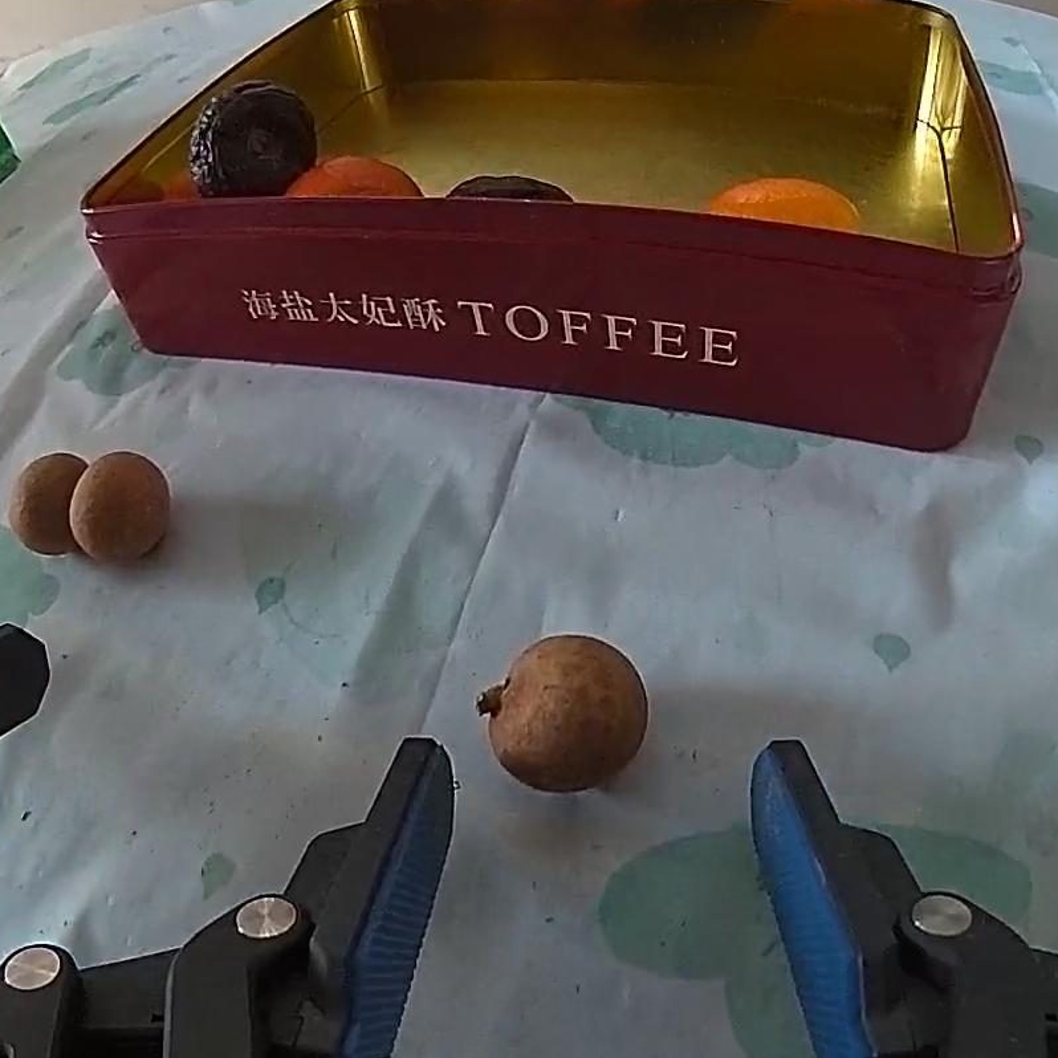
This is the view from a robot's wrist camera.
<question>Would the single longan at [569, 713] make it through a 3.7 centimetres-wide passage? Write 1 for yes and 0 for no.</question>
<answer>1</answer>
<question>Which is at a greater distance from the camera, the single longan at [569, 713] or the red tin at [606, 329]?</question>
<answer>The red tin.</answer>
